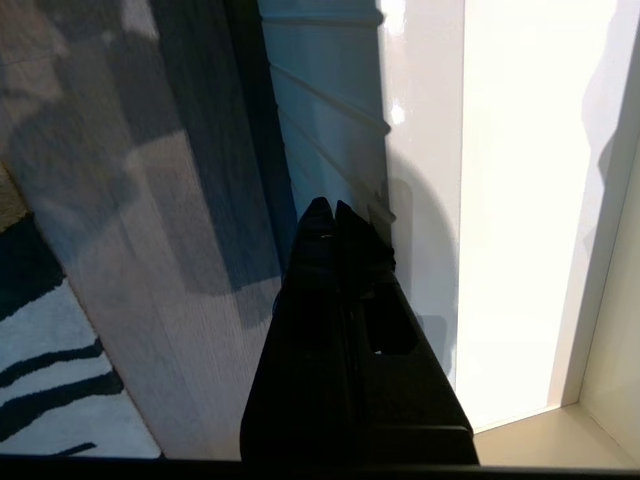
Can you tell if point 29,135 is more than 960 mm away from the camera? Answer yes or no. no
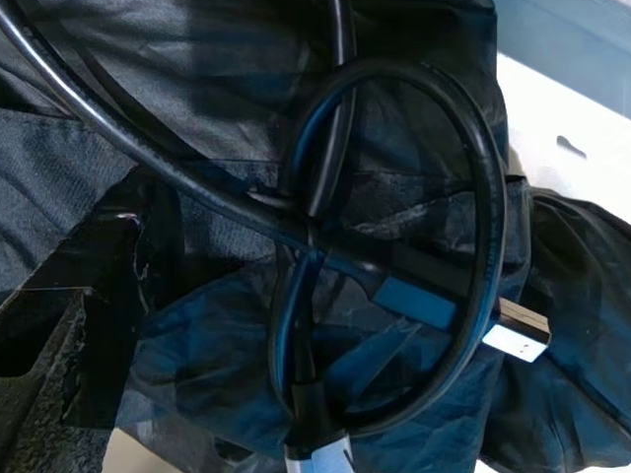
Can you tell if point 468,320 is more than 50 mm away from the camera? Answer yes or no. yes
